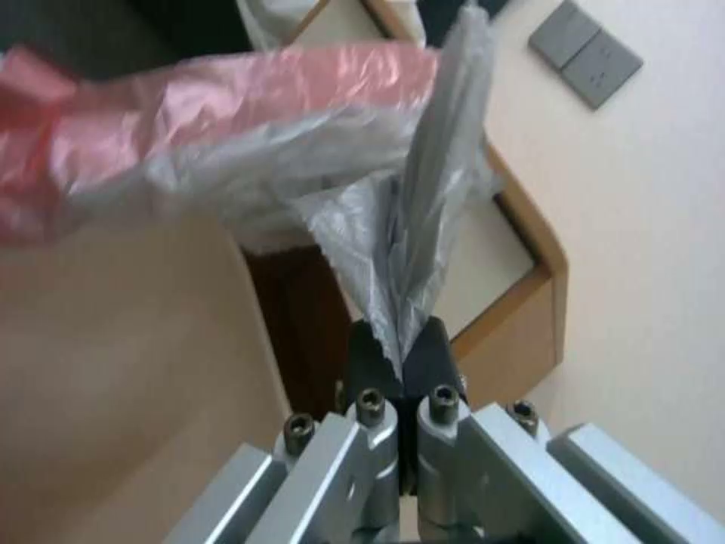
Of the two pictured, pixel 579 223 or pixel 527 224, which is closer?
pixel 527 224

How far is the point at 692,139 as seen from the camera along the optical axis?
55.0cm

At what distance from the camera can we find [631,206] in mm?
566

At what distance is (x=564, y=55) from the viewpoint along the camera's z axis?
2.201ft

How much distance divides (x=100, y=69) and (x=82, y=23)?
0.179ft

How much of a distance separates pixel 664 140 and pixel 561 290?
0.431m

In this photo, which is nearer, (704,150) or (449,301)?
(449,301)

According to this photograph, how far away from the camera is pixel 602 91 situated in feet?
2.055

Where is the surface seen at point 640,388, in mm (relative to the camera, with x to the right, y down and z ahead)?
(389, 119, 508)

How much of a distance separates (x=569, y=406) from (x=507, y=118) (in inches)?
15.85

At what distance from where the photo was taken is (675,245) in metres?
0.529

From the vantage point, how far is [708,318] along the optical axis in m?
0.493

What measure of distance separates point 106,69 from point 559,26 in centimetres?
78.0

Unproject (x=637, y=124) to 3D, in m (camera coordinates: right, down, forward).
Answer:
(0.447, -0.184, 0.590)

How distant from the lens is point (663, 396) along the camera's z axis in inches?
19.46

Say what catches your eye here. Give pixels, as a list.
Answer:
- garbage bag (302, 129)

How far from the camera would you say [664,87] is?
0.585m

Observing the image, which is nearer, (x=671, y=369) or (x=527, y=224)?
(x=527, y=224)
